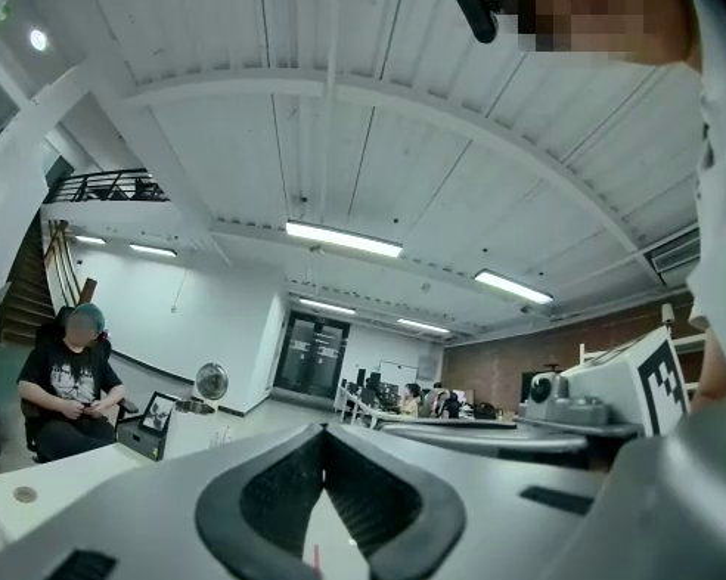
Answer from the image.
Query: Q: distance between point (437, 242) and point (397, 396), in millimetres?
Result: Estimated: 2071 millimetres.
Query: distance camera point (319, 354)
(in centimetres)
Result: About 451.2 centimetres from the camera.
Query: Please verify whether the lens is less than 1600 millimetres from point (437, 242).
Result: No.
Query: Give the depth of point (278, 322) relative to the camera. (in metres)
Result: Estimated at 4.297 metres.
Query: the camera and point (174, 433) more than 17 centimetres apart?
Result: Yes.
